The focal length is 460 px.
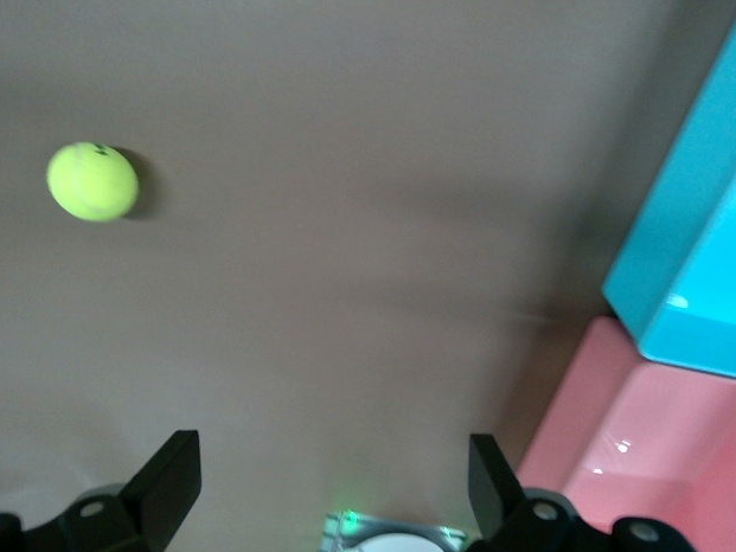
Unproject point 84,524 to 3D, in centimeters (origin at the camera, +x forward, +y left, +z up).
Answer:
(10.0, 6.2, -5.5)

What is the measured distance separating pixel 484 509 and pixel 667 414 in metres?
0.522

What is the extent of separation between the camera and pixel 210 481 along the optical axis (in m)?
0.588

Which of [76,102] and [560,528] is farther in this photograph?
[76,102]

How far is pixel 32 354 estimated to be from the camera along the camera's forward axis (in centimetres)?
50.6

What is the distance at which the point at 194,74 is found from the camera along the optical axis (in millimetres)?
386

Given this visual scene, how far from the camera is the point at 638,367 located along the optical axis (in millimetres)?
401

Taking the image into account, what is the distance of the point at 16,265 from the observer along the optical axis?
0.461m

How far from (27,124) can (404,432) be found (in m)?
0.495

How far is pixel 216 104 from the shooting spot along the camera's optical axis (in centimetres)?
39.7

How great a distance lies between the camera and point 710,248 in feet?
1.468

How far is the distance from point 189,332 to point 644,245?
459 mm

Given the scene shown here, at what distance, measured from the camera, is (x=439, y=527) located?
0.623 meters

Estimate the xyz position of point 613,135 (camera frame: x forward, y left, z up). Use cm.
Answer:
(40.3, -21.8, 12.5)

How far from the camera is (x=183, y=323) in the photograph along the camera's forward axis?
488 millimetres

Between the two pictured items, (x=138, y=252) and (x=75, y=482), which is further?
(x=75, y=482)

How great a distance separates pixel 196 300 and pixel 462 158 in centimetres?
30.2

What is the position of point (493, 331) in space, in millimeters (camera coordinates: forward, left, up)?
(488, -134, -59)

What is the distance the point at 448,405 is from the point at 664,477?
0.303 meters

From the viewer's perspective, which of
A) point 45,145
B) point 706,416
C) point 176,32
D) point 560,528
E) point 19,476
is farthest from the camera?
point 19,476

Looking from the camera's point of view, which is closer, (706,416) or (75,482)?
(706,416)

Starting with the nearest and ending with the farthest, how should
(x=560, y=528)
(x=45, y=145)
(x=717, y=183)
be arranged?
(x=560, y=528), (x=717, y=183), (x=45, y=145)

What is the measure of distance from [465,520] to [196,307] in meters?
0.451
